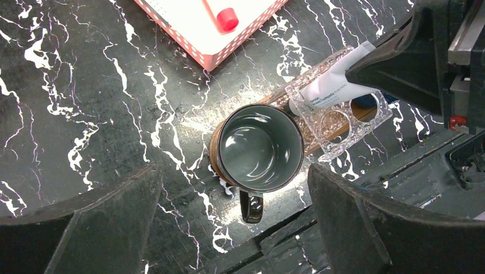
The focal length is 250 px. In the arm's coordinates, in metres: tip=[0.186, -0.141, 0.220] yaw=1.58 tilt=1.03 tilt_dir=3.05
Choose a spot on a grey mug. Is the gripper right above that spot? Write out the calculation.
Grey mug: pixel (260, 147)
Spot straight below the gripper: (218, 171)
Gap right in the image: about 0.062 m
Gap up in the image: about 0.032 m
Image right, in the arm's axes = (cos(yaw), sin(yaw)) = (cos(1.58), sin(1.58)) = (-0.009, 1.000)
Image up, in the arm's axes = (-sin(yaw), cos(yaw)) = (-1.000, -0.009)
Move = gap right * image right + gap up * image up = 0.062 * (-0.009, 1.000) + 0.032 * (-1.000, -0.009) = (-0.033, 0.062) m
Target = tip + move = (0.186, -0.141) + (-0.033, 0.062) = (0.153, -0.079) m
Length of the move = sqrt((-0.033)^2 + 0.062^2) = 0.070 m
Lined up (within 0.02 m)? 0.070 >= 0.02, so no
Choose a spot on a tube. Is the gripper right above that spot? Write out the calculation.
Tube: pixel (332, 88)
Spot straight below the gripper: (218, 171)
Gap right in the image: about 0.102 m
Gap up in the image: about 0.076 m
Image right, in the arm's axes = (cos(yaw), sin(yaw)) = (cos(1.58), sin(1.58)) = (-0.009, 1.000)
Image up, in the arm's axes = (-sin(yaw), cos(yaw)) = (-1.000, -0.009)
Move = gap right * image right + gap up * image up = 0.102 * (-0.009, 1.000) + 0.076 * (-1.000, -0.009) = (-0.077, 0.101) m
Target = tip + move = (0.186, -0.141) + (-0.077, 0.101) = (0.109, -0.040) m
Length of the move = sqrt((-0.077)^2 + 0.101^2) = 0.127 m
Lined up (within 0.02 m)? 0.127 >= 0.02, so no
